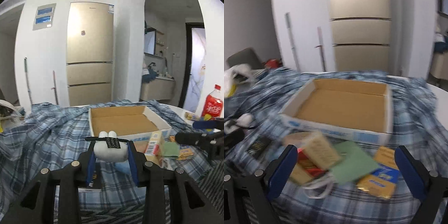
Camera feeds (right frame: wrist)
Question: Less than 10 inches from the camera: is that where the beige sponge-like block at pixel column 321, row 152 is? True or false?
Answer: True.

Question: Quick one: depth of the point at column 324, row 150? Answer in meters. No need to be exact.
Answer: 0.18 meters.

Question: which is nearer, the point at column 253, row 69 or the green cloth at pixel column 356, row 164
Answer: The green cloth at pixel column 356, row 164.

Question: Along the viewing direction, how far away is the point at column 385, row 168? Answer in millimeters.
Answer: 184 millimeters.

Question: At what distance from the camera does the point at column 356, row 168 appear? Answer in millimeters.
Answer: 183 millimeters.

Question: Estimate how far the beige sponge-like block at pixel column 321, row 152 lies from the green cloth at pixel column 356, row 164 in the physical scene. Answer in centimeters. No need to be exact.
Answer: 6 centimeters.

